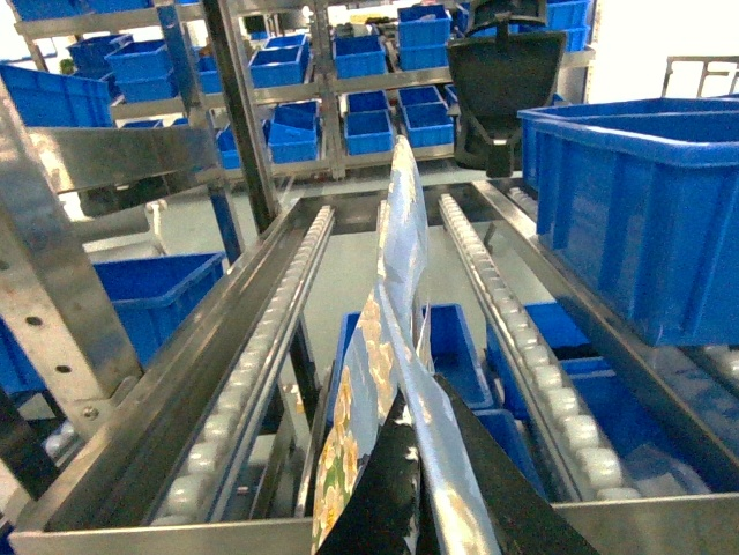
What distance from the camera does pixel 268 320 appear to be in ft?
2.007

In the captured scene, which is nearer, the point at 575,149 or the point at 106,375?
the point at 106,375

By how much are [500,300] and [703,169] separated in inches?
11.13

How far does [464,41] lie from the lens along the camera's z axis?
5.718 feet

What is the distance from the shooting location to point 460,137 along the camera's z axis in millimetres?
2092

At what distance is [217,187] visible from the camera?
954 mm

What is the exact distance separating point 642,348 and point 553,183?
0.280m

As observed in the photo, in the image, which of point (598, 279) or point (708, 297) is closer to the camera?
point (708, 297)

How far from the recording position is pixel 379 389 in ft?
0.355

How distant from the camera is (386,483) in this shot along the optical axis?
66 mm

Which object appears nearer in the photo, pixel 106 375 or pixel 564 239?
pixel 106 375

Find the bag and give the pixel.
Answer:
(397, 346)

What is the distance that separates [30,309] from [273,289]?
38.5 cm

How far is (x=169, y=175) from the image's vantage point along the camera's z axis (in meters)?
0.787

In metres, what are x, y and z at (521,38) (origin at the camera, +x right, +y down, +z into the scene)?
(0.500, -0.890, 1.670)

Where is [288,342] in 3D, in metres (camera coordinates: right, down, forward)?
(-0.123, 0.074, 0.611)

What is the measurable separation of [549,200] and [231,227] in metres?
0.655

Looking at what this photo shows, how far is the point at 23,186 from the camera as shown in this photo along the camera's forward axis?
0.340 metres
